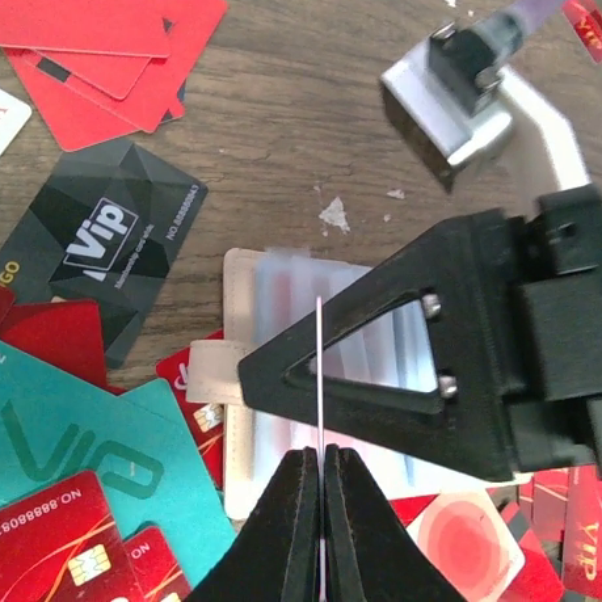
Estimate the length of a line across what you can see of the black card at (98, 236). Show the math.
Real span ≈ 5.4 cm
Edge pixels: (37, 196), (164, 280)
Apparent span = √((164 - 37)² + (280 - 196)²) = 152 px
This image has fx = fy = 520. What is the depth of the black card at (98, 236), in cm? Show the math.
Depth = focal length × real span / apparent span = 520 × 5.4 / 152 = 18.5 cm
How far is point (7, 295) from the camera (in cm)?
17.1
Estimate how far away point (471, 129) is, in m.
0.150
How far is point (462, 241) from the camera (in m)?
0.128
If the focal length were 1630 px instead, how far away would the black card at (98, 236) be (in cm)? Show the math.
Depth = focal length × real span / apparent span = 1630 × 5.4 / 152 = 57.9 cm
